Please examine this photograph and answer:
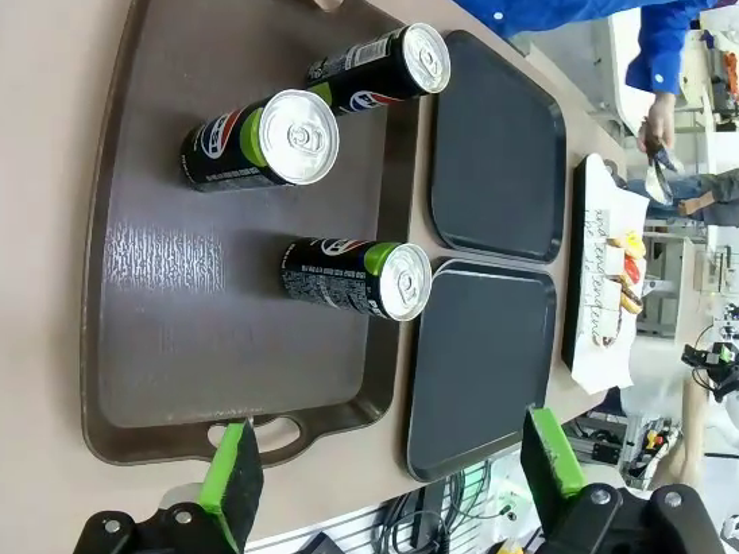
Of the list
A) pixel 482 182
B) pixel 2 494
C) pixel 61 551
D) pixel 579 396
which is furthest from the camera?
pixel 579 396

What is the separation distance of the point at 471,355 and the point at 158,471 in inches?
15.46

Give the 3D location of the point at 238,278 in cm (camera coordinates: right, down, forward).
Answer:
(-9.9, 0.1, 36.1)

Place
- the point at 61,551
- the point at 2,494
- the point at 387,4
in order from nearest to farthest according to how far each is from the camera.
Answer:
the point at 2,494, the point at 61,551, the point at 387,4

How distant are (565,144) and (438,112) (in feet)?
1.11

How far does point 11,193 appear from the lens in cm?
24.3

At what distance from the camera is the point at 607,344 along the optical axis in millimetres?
890

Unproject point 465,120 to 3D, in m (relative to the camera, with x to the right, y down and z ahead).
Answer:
(0.113, -0.183, 0.546)

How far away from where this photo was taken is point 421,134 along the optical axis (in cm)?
49.5

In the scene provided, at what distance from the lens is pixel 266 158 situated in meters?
0.24

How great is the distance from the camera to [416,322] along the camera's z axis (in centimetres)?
51.4

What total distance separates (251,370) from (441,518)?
2.069 ft

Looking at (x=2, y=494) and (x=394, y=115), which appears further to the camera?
(x=394, y=115)

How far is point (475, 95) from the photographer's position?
21.94 inches

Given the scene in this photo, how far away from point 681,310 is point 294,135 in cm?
239.6

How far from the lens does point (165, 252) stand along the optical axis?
1.050 ft

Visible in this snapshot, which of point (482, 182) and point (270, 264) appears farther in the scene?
point (482, 182)

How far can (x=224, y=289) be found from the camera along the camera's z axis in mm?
354

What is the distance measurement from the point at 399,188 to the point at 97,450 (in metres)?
0.34

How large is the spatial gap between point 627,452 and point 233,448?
2.65 m

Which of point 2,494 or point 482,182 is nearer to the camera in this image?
point 2,494

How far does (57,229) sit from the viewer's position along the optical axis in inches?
10.49

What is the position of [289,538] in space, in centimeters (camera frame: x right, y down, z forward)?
(-11.0, 35.6, 59.6)
